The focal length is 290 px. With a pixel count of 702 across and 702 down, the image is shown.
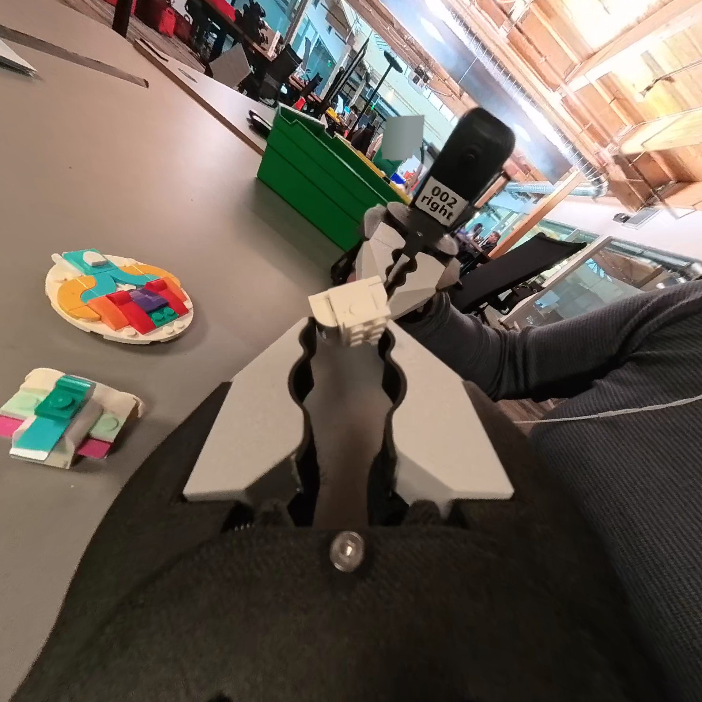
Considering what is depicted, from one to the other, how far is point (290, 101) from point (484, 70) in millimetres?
3129

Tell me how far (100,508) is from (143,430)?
0.109 feet

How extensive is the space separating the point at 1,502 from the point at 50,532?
0.02 meters

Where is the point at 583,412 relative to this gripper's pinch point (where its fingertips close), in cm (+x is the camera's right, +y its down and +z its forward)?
(22.3, 7.5, 13.0)

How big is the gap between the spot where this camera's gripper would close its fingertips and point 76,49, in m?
0.52

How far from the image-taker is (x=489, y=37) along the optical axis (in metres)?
4.18

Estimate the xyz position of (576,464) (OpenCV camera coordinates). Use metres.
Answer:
(0.189, 0.095, 0.247)

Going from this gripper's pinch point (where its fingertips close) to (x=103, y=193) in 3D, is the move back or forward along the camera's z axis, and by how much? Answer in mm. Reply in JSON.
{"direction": "forward", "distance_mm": 66}

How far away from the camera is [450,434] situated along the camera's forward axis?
7.6cm

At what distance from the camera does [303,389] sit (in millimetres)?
101

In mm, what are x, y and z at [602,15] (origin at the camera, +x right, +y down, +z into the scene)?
(2935, -3913, 3439)

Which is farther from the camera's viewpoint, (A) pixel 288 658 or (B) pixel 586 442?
(B) pixel 586 442

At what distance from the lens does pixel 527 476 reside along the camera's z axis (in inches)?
2.61

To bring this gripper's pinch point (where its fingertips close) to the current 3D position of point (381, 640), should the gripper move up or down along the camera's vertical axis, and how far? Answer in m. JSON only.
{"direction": "down", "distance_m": 0.055}

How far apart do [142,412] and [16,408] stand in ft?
0.12

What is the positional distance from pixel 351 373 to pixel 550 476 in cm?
20.6

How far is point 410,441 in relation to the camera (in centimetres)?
7.4

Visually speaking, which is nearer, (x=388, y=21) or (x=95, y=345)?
(x=95, y=345)

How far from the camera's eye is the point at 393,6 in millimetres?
4502

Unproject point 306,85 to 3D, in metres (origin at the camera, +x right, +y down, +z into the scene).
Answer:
(-0.630, -3.774, 4.179)

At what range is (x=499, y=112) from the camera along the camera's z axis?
4.70m

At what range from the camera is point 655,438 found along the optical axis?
222 millimetres

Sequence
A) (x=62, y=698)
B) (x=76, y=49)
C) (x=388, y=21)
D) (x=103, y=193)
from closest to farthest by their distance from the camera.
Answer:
1. (x=62, y=698)
2. (x=103, y=193)
3. (x=76, y=49)
4. (x=388, y=21)

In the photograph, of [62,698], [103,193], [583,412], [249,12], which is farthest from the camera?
[249,12]

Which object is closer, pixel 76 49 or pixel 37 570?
pixel 37 570

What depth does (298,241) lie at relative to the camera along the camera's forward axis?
39.6 centimetres

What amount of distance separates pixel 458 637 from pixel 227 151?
0.58 metres
